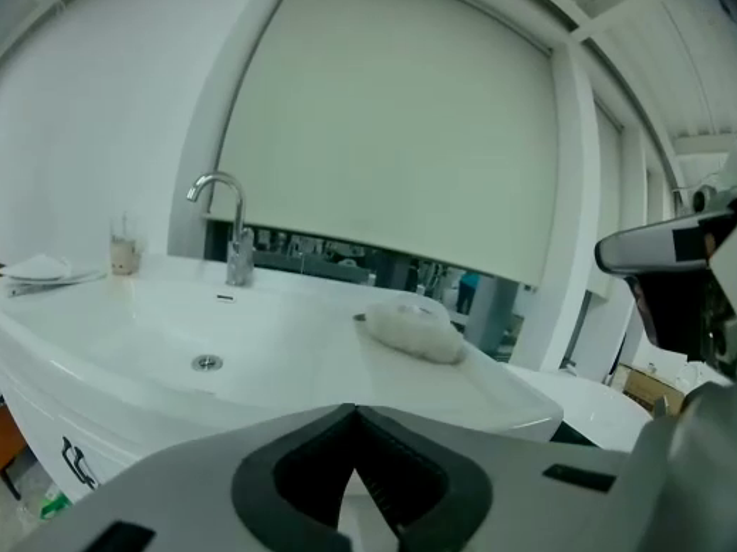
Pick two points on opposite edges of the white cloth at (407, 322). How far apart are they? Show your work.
Actual size ≈ 17.6 cm
Opposite edges: (366, 309), (465, 342)
Apparent size = √((465 - 366)² + (342 - 309)²) = 104 px
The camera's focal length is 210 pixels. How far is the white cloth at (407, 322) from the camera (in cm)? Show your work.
Depth = focal length × actual size / apparent size = 210 × 17.6 / 104 = 35.5 cm
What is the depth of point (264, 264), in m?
1.265
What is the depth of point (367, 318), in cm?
36.7
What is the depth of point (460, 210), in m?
0.762
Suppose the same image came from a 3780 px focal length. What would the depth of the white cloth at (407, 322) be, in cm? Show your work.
Depth = focal length × actual size / apparent size = 3780 × 17.6 / 104 = 639.7 cm
